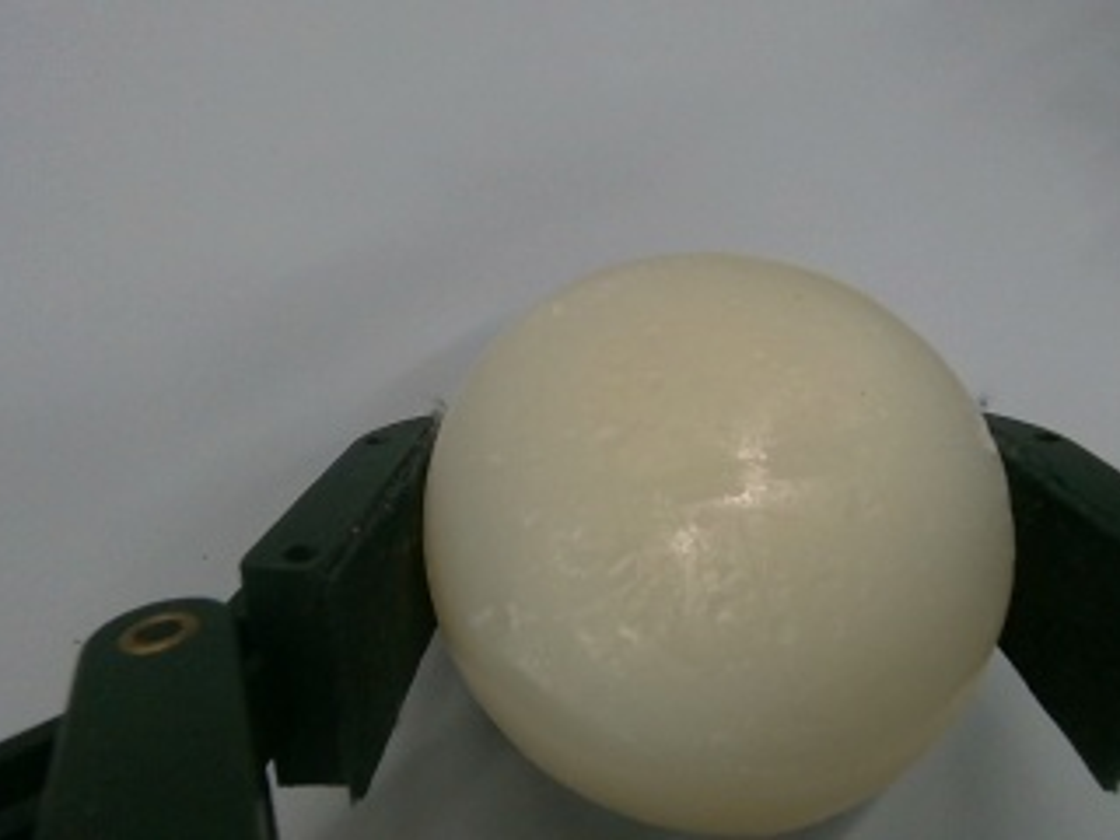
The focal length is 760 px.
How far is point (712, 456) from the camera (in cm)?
7.3
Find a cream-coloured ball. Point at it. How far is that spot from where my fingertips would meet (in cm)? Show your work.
Where the fingertips would meet: at (688, 470), depth ~ 11.4 cm
Cream-coloured ball: at (722, 533), depth ~ 7.0 cm
Forward = object depth - fingertip depth = 7.0 - 11.4 = -4.4 cm
Right of the fingertips ~ 0.0 cm
Down from the fingertips ~ 0.3 cm
Distance = sqrt(forward**2 + right**2 + down**2) = sqrt((-4.4)**2 + 0.0**2 + 0.3**2) = 4.4 cm
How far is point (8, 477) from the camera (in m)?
0.114
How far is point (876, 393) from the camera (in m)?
0.078
